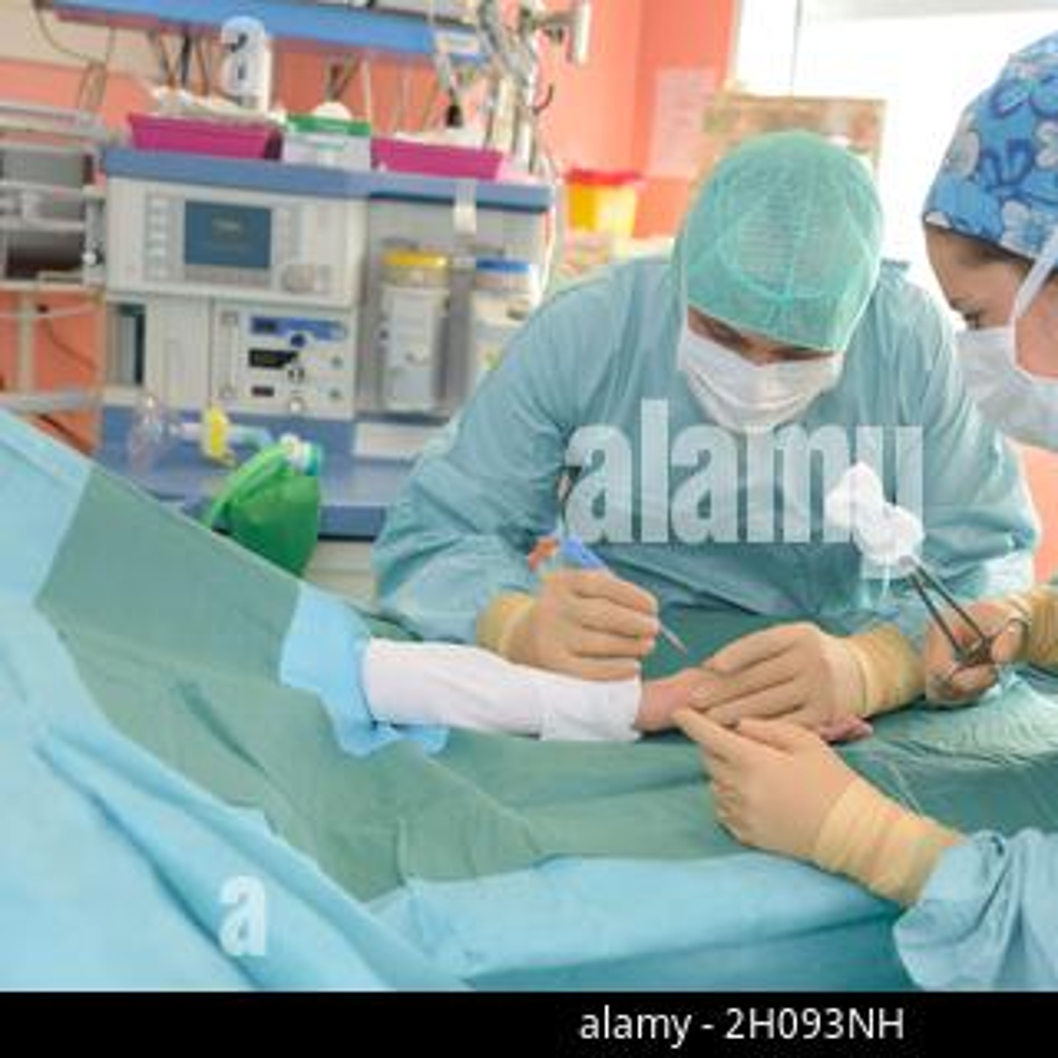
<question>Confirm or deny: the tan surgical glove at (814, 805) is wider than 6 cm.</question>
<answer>Yes</answer>
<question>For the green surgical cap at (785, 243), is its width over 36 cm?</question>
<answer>No</answer>
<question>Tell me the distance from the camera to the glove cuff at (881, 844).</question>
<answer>About 168 cm</answer>
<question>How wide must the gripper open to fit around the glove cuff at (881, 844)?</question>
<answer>About 9 cm</answer>
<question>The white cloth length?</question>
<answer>About 23 cm</answer>
